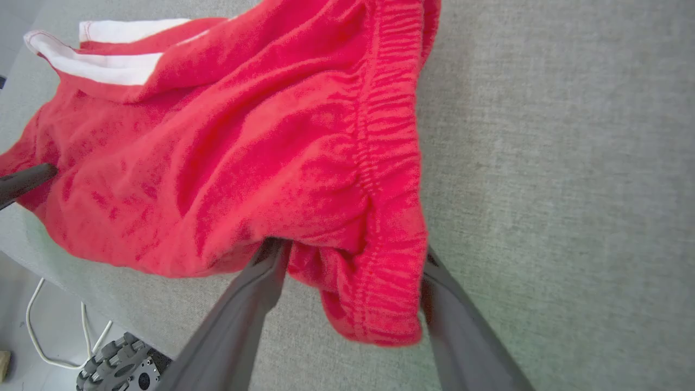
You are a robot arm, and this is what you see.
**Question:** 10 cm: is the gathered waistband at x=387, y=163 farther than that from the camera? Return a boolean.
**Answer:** false

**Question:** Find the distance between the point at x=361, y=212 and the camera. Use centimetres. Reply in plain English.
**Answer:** I'd say 8.7 cm.

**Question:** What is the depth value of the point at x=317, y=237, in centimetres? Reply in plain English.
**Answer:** Maybe 8.7 cm.

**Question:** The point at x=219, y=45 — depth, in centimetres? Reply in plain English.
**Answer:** I'd say 12.0 cm.

